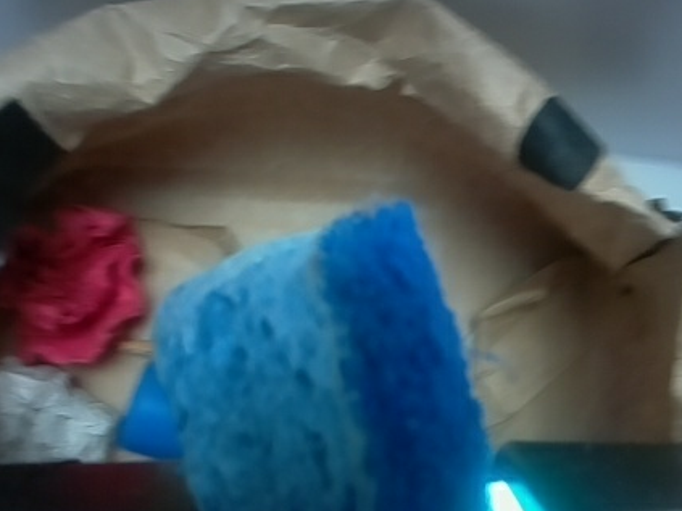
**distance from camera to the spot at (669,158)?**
Maybe 233 millimetres.

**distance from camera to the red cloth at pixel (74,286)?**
Maybe 180 millimetres.

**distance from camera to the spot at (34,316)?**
Maybe 173 millimetres.

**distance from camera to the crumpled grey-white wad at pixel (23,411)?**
Maybe 173 millimetres.

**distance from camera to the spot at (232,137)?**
Maybe 207 millimetres.

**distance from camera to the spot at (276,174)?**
Maybe 217 millimetres.

